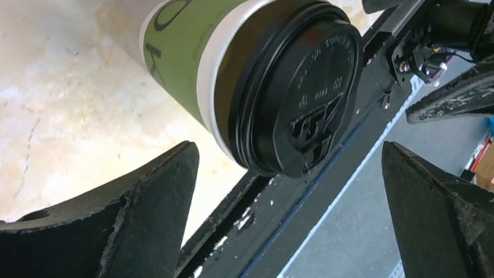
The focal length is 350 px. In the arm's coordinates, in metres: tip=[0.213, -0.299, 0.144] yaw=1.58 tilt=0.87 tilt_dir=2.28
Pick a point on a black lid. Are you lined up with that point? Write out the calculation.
Black lid: pixel (296, 92)
Where the gripper would land if lowered vertically: (286, 150)
Gap right in the image ≈ 0.003 m
Gap up in the image ≈ 0.026 m
Image right, in the arm's axes = (cos(yaw), sin(yaw)) = (cos(1.58), sin(1.58)) = (-0.009, 1.000)
Image up, in the arm's axes = (-sin(yaw), cos(yaw)) = (-1.000, -0.009)
Move = gap right × image right + gap up × image up = 0.003 × (-0.009, 1.000) + 0.026 × (-1.000, -0.009) = (-0.026, 0.003) m
Goal = tip + move = (0.213, -0.299) + (-0.026, 0.003) = (0.187, -0.296) m
Length of the move = √((-0.026)² + 0.003²) = 0.026 m
Lined up (within 0.02 m)? 0.026 ≥ 0.02, so no
